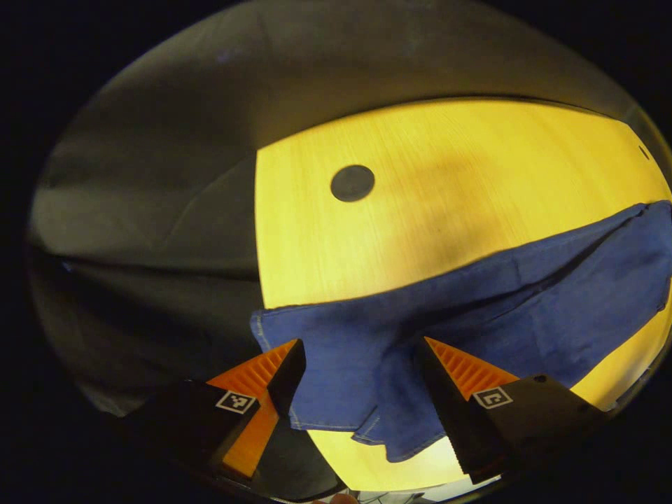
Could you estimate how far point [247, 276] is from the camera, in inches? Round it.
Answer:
approx. 25 in
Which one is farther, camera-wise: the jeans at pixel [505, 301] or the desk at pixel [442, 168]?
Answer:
the desk
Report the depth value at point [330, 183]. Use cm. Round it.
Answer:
approx. 27 cm
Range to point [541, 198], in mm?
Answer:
approx. 179 mm
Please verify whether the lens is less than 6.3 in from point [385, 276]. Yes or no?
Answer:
no
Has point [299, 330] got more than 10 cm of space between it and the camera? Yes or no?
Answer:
yes
